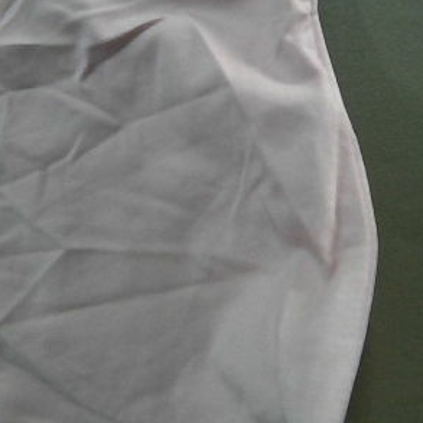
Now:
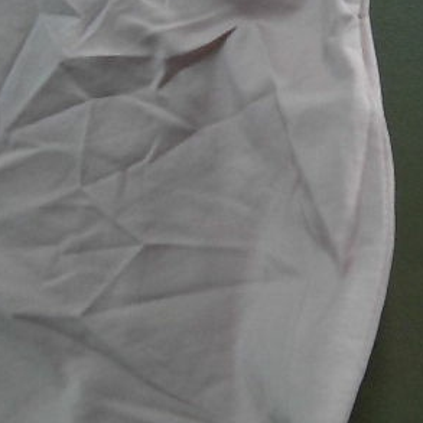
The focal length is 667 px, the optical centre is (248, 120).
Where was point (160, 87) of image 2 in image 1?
[83, 79]
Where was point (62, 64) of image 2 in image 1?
out of view
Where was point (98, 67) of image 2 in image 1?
[17, 57]
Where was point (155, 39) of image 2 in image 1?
[77, 27]
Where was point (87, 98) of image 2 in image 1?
[4, 91]
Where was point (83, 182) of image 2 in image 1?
out of view
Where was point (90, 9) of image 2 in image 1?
out of view
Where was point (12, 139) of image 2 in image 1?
out of view
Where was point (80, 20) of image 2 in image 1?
out of view
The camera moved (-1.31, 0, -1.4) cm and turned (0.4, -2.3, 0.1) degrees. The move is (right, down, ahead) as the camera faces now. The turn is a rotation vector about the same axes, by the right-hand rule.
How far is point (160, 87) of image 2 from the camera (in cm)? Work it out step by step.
Same point in image 1: (83, 79)
Lens distortion: small
Corrected for the turn = (83, 79) rotated by (-0.4, 2.3, -0.1) degrees = (111, 84)
Shift in x = 111 - 160 = -49 px
Pixels from centre = 111 - 248 = -137 px
Depth = (focal length × move right - pixels from centre × move ahead) / shift = (667 × (-1.31) - (-137) × (-1.4)) / (-49) = (-873.77 - 191.8) / (-49) = -1065.57 / (-49) = 21.7 cm
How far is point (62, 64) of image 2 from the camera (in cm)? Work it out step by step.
Same point in image 1: out of view, so can't triangulate
Depth ≈ 22.3 cm
